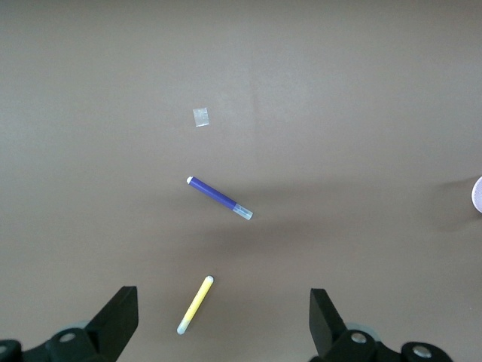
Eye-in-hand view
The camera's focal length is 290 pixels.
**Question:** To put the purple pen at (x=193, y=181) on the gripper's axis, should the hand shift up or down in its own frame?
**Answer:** Up.

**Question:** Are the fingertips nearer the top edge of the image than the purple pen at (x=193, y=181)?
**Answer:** No.

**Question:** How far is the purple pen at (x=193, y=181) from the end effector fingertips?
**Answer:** About 0.37 m.

